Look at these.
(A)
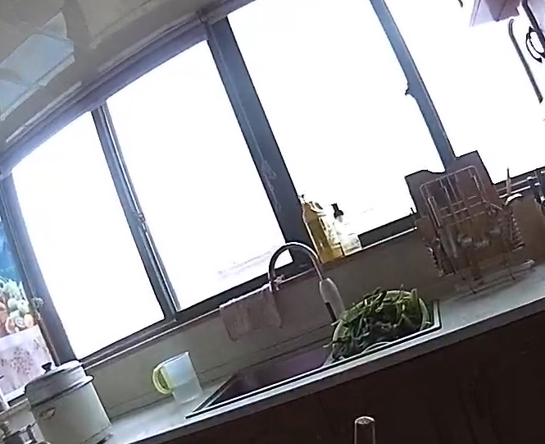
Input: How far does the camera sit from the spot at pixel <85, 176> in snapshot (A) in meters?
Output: 2.34 meters.
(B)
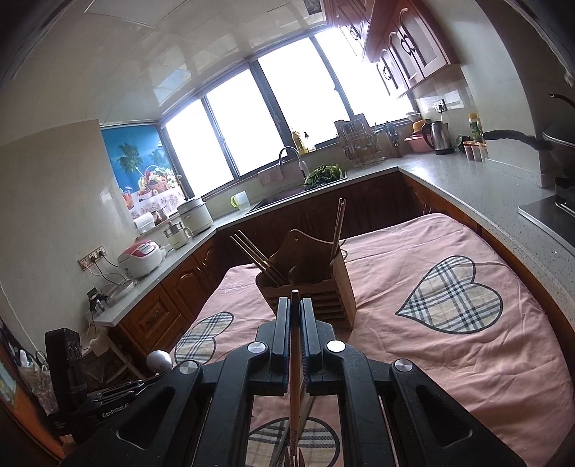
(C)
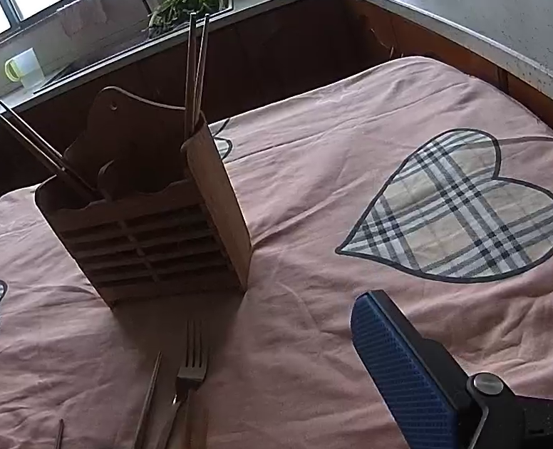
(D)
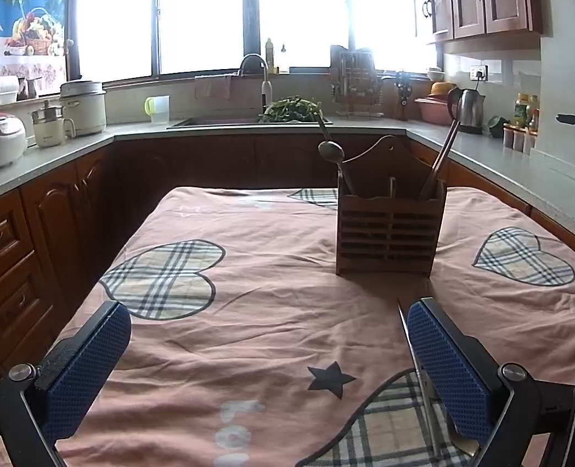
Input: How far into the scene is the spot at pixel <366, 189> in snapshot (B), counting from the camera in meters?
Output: 1.32 meters.
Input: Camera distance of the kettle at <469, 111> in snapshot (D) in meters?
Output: 1.43 meters.
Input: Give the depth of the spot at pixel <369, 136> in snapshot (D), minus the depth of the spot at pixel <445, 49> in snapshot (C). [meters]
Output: 0.82 meters.
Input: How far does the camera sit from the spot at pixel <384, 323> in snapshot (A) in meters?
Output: 1.40 meters.
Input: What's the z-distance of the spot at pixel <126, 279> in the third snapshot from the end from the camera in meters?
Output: 1.22 meters.
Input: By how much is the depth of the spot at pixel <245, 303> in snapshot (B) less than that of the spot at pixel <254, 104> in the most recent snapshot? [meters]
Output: 1.31 meters.
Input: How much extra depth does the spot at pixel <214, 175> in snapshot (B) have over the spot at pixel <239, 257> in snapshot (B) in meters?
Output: 0.54 meters.
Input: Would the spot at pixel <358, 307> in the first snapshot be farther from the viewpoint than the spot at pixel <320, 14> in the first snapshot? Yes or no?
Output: No.
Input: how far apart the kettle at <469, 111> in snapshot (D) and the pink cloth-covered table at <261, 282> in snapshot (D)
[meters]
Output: 1.52 meters.
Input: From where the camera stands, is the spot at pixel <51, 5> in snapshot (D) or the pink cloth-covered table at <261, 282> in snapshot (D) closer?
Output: The pink cloth-covered table at <261, 282> in snapshot (D).
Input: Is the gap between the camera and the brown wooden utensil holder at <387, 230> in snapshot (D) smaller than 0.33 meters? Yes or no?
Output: No.
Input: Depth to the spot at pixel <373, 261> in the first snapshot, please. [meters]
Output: 1.73 meters.
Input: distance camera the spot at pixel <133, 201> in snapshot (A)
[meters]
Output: 2.26 meters.
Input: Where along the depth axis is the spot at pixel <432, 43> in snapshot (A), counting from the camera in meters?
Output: 1.90 meters.
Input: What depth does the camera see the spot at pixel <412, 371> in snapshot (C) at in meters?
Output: 0.09 meters.
